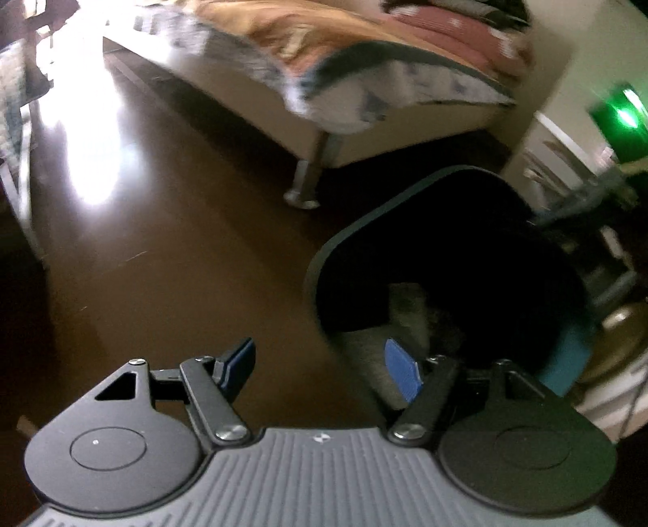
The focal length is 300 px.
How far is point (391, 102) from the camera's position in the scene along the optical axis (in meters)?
0.411

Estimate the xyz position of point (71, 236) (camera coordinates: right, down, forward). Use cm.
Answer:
(-49.9, -7.7, 45.7)

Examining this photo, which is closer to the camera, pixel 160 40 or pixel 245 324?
pixel 245 324

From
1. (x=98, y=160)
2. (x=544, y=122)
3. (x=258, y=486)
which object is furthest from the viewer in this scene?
(x=98, y=160)

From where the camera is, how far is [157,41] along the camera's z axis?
64.6cm

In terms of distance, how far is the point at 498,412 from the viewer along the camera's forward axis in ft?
0.213

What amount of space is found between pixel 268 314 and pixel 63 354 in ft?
1.162

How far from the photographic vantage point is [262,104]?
506 mm

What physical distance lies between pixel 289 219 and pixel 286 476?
59.5 centimetres

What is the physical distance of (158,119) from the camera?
0.745 m

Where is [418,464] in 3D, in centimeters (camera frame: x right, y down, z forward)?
(1.9, 3.8, 5.2)

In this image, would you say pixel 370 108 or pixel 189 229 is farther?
pixel 189 229

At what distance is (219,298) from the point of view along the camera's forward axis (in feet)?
1.576

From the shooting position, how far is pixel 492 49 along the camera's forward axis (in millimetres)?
886

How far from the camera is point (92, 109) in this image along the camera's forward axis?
0.733m

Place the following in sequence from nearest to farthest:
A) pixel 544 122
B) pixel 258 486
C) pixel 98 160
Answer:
pixel 258 486 < pixel 544 122 < pixel 98 160

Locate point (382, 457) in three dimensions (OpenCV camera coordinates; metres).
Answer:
(0.012, 0.037, 0.055)

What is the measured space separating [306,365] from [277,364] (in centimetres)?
4.4

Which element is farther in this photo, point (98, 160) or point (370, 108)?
point (98, 160)

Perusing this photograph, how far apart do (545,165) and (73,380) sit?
2.757 ft

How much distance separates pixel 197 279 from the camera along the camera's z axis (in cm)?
48.6

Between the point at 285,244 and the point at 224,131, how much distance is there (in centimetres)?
43.4

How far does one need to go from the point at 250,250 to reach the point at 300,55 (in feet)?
1.136
